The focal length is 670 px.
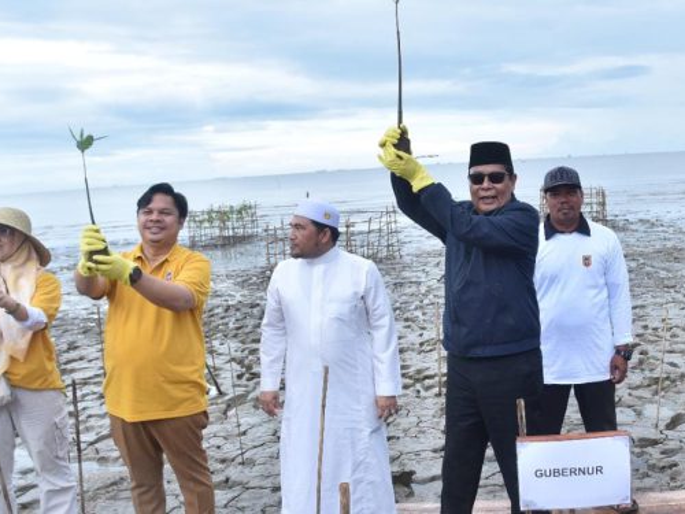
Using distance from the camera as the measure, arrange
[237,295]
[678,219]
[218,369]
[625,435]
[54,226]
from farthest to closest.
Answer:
[54,226] > [678,219] > [237,295] > [218,369] > [625,435]

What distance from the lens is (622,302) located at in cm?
370

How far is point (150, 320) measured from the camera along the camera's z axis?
3276 mm

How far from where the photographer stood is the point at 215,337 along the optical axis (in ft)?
36.2

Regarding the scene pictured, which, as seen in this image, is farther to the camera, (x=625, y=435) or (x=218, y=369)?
(x=218, y=369)

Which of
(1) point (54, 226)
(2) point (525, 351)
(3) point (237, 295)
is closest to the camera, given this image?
(2) point (525, 351)

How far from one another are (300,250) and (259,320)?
9.25 metres

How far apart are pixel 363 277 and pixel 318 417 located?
0.71 metres

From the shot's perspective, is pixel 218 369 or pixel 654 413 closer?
pixel 654 413

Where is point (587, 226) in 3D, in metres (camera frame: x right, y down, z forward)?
(1.41, -0.17, 3.75)

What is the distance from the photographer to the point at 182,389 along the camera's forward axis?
3.27 meters

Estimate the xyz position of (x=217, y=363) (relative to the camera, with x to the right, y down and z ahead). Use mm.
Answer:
(-1701, 1464, 9354)

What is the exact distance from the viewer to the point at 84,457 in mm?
6232

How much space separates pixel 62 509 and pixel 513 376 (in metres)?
2.41

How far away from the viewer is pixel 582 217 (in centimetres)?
385

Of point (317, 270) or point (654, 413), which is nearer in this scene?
point (317, 270)

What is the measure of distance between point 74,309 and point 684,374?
12.0 meters

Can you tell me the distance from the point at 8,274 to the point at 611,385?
10.9 ft

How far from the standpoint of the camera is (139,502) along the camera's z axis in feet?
11.1

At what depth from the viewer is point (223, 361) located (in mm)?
9481

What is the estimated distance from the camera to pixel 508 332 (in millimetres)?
2922

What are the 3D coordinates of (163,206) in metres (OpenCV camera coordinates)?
(-0.86, -0.25, 3.35)

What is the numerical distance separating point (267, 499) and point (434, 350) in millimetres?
4535
